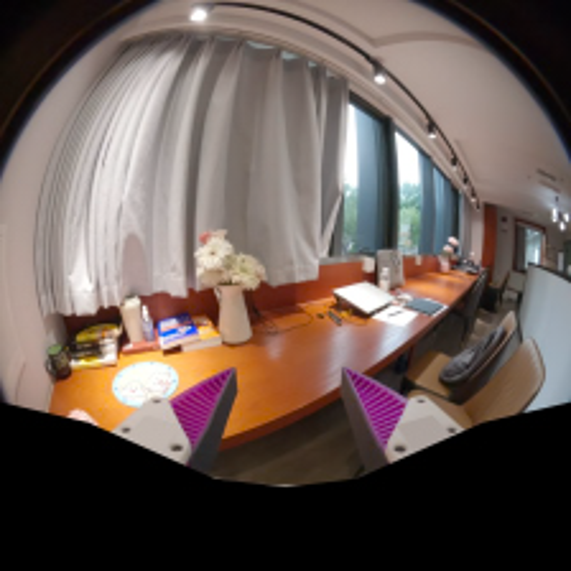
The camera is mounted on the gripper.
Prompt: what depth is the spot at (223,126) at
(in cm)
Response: Approx. 69.0 centimetres

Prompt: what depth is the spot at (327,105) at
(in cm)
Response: Approx. 108.2 centimetres

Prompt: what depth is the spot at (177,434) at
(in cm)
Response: Approx. 6.9 centimetres

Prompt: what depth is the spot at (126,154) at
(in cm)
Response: Approx. 47.4 centimetres

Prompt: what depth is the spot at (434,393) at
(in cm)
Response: Approx. 77.8 centimetres

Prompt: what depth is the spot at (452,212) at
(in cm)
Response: Approx. 291.2 centimetres

